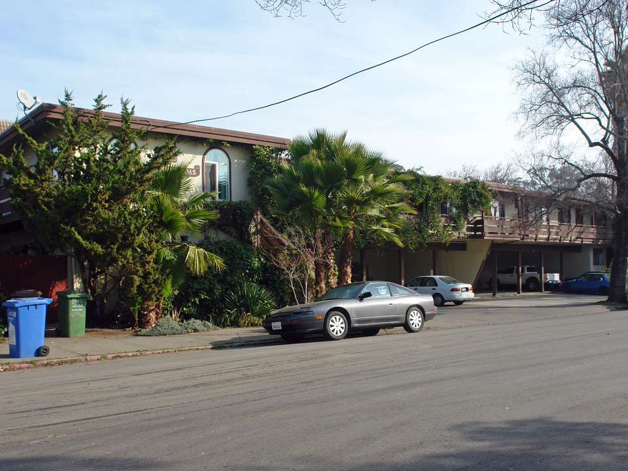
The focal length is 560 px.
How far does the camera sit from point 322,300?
45.9 ft

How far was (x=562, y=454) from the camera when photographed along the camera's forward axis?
4.59 metres

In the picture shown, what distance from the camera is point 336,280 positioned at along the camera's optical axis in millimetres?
19172

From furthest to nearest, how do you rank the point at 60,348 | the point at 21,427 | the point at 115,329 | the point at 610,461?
1. the point at 115,329
2. the point at 60,348
3. the point at 21,427
4. the point at 610,461

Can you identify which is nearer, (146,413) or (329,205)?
(146,413)

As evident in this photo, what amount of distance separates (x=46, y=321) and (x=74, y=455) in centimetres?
1314

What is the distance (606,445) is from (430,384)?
2803 millimetres

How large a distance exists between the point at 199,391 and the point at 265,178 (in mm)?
12697

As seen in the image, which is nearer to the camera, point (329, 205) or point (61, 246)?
point (61, 246)

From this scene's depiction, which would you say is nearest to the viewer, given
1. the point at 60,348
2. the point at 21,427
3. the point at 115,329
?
the point at 21,427

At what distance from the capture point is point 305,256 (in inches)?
668

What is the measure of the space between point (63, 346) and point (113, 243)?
2687 millimetres

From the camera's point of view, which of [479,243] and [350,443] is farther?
[479,243]

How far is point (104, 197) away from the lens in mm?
13683

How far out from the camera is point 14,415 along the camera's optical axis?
642 cm

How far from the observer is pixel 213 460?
4592mm

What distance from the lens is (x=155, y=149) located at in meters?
14.5

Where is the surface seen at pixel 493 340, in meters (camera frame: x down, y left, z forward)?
(2.28, -3.89, 12.10)

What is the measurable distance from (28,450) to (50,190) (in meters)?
9.94

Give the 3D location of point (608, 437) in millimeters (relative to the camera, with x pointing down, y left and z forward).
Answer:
(1821, -2651, 4985)

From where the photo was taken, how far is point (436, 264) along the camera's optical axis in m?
29.5

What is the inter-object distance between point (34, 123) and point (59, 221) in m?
4.67

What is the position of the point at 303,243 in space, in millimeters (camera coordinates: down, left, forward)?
(247, 302, 17082)
